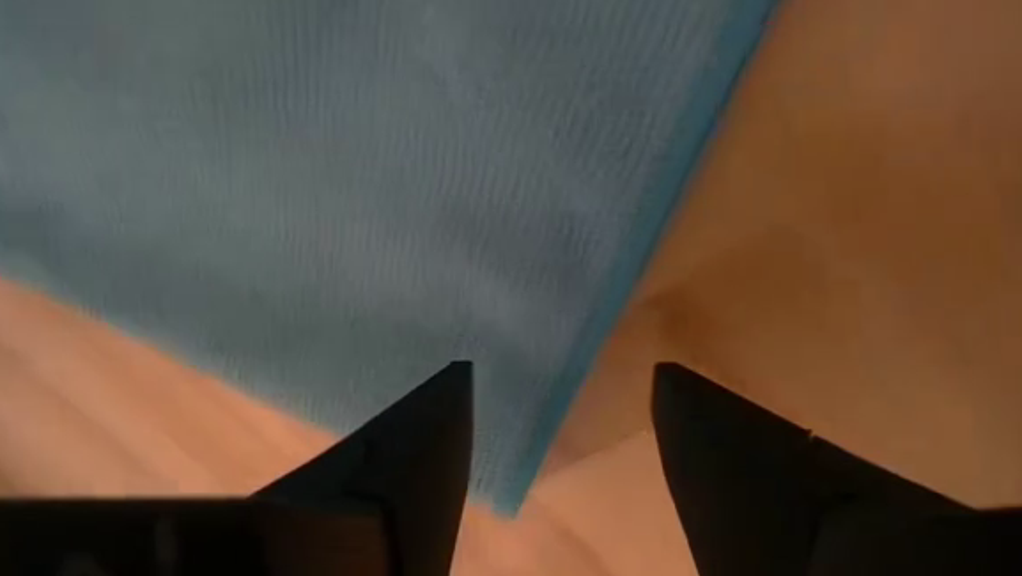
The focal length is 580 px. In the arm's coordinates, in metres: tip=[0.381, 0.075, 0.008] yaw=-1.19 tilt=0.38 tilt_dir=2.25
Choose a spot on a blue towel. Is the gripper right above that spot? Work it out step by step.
Blue towel: pixel (335, 169)
Going straight down, the gripper lands at: (594, 355)
Gap right in the picture ≈ -0.056 m
Gap up in the picture ≈ 0.036 m
Picture right, in the arm's axes = (cos(yaw), sin(yaw)) = (cos(-1.19), sin(-1.19)) = (0.372, -0.928)
Picture up, in the arm's axes = (-sin(yaw), cos(yaw)) = (0.928, 0.372)
Move = gap right * picture right + gap up * picture up = -0.056 * (0.372, -0.928) + 0.036 * (0.928, 0.372) = (0.013, 0.065) m
Goal = tip + move = (0.381, 0.075) + (0.013, 0.065) = (0.394, 0.140) m
Distance to move = sqrt(0.013^2 + 0.065^2) = 0.066 m
Lined up (within 0.02 m)? 0.066 >= 0.02, so no
